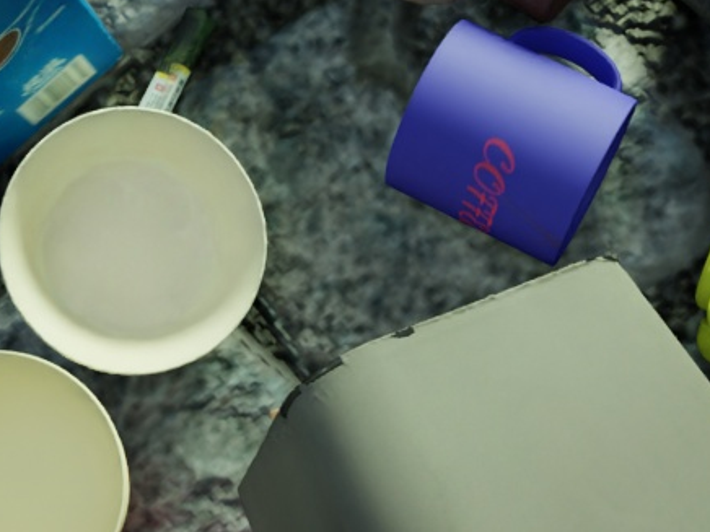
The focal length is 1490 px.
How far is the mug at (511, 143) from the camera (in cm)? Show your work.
Edge pixels: (563, 30), (466, 225)
Real size ≈ 9.7 cm
Size in the image = √((563 − 466)² + (225 − 30)²) = 218 px
Depth = focal length × real size ÷ size in the image = 1490 × 9.7 ÷ 218 = 66.3 cm
